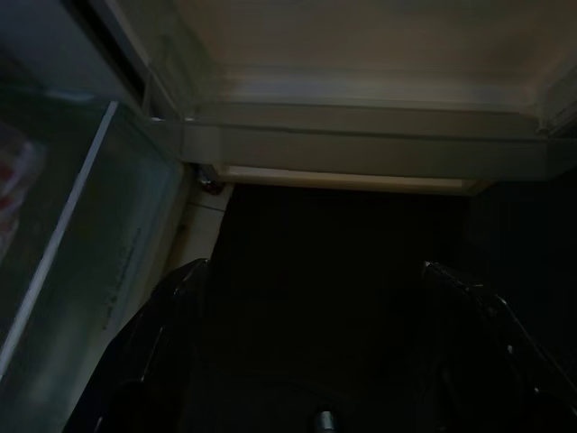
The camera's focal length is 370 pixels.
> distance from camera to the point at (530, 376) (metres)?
0.07
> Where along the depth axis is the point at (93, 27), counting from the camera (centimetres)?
37
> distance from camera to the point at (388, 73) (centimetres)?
43
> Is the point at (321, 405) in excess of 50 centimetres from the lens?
yes
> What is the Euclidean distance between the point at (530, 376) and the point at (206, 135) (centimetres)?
40
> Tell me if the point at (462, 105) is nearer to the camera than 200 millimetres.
no
